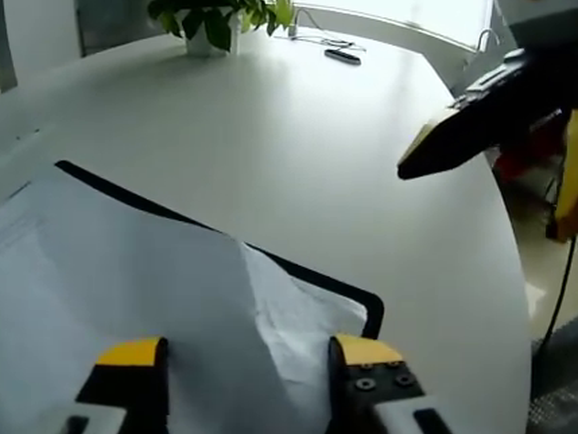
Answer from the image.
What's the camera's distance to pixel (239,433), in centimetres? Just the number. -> 8.8
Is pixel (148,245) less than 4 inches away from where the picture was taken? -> No
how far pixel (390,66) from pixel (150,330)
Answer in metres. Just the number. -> 0.847
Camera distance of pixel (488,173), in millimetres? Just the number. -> 302
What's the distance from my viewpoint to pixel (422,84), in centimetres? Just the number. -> 60.8
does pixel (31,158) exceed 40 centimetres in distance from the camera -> No
